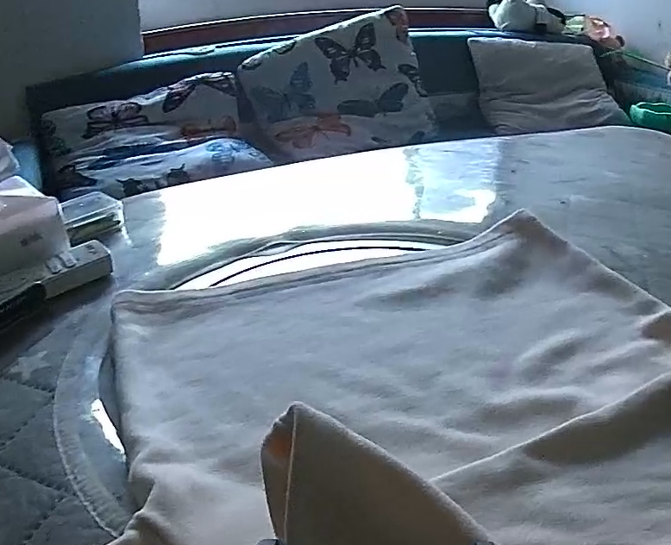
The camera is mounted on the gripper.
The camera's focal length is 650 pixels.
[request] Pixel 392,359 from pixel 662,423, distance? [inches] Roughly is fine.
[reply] 5 in
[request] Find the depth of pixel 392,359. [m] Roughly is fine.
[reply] 0.31 m
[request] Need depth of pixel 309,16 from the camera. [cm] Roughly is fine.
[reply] 254 cm
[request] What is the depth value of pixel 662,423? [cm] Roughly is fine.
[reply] 23 cm
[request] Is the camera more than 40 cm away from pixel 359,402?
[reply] no
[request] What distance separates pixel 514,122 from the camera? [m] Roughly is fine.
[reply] 2.27 m
